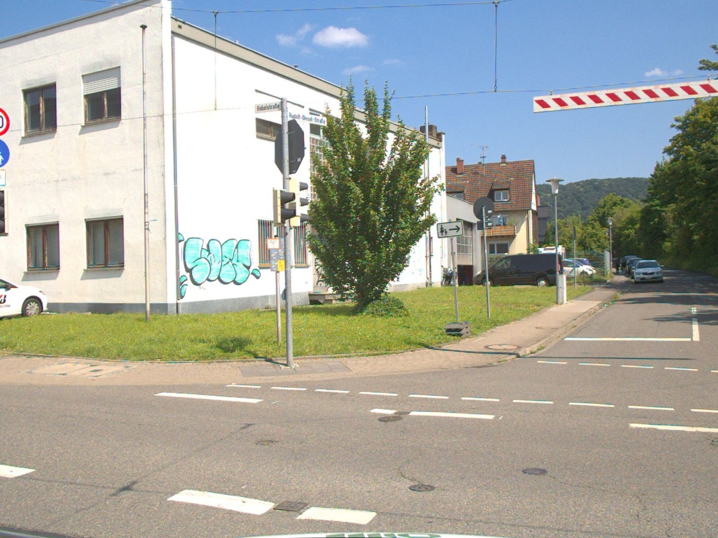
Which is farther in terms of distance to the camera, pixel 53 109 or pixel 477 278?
pixel 477 278

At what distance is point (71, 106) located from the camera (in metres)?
22.4

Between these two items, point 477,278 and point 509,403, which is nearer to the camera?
point 509,403

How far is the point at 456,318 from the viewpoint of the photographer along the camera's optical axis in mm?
18504

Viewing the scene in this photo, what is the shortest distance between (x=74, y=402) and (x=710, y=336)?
518 inches

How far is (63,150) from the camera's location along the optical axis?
2255 centimetres

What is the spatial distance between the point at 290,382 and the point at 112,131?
43.9 feet

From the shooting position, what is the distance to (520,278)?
41787 mm

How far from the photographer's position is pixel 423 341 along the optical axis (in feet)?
47.0

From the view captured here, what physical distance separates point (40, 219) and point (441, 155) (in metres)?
24.5

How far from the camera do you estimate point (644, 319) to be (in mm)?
20428

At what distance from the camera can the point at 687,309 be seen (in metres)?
23.8

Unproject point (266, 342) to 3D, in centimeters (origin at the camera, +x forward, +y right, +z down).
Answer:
(1421, -182, 138)

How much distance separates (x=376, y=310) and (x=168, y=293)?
6079mm

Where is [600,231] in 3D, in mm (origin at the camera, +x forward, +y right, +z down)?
(76814, 25435, -3764)

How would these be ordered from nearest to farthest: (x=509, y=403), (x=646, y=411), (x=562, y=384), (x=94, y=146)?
1. (x=646, y=411)
2. (x=509, y=403)
3. (x=562, y=384)
4. (x=94, y=146)

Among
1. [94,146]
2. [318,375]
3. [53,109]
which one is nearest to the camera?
[318,375]

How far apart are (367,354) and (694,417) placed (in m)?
6.29

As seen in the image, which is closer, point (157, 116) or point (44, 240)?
point (157, 116)

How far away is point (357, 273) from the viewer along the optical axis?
761 inches

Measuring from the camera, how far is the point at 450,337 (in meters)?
15.0

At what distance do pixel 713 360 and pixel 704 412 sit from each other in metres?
4.64

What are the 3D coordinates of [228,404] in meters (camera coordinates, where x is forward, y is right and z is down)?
(9.16, -1.66, 1.63)
